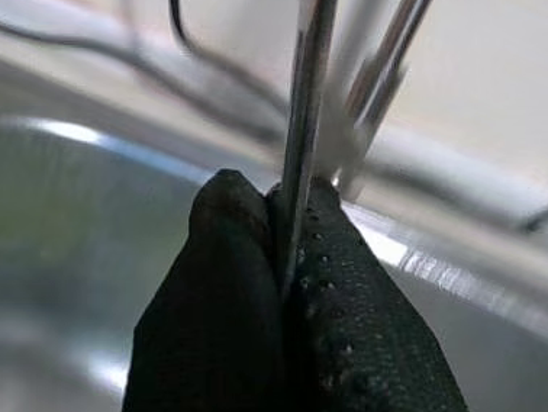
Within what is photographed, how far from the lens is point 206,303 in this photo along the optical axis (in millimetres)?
63

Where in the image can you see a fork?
[306,34]

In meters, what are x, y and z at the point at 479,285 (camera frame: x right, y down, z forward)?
(0.125, 0.048, 0.368)

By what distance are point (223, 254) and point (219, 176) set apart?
2.0cm

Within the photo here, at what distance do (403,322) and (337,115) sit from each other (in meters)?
0.281

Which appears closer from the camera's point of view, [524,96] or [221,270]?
[221,270]

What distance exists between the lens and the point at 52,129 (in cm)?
33.4

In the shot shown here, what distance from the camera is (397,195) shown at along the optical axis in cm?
42.6

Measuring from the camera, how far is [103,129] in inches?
13.63

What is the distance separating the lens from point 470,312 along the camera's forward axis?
36.7cm

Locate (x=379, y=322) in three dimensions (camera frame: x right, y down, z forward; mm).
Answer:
(11, 12, 64)

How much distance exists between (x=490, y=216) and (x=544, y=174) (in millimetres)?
53

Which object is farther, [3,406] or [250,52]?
[250,52]

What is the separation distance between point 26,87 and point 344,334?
34.6 centimetres

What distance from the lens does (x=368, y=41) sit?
0.410m

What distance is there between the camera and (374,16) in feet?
1.317

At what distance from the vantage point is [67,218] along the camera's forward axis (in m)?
0.354

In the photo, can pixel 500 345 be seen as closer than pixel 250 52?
Yes
